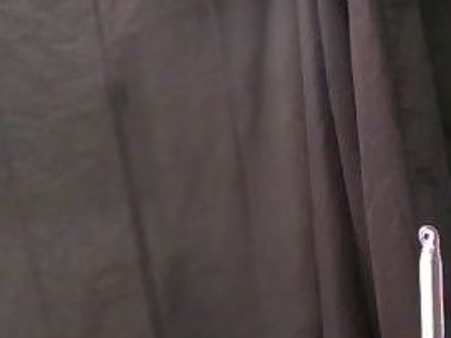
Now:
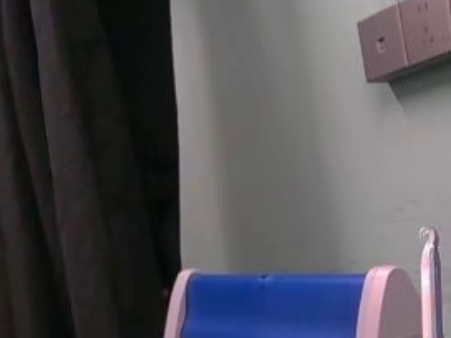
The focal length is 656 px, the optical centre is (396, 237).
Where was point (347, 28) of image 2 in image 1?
out of view
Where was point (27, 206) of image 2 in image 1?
[335, 178]
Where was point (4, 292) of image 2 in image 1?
[312, 264]
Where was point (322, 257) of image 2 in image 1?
out of view
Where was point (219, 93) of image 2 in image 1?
out of view
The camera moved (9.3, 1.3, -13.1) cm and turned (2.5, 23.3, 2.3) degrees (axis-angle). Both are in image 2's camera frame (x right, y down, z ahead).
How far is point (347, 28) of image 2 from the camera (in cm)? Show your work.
Same point in image 1: out of view, so can't triangulate
Depth ≈ 98.8 cm
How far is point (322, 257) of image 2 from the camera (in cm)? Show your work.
Same point in image 1: out of view, so can't triangulate
Depth ≈ 111.6 cm
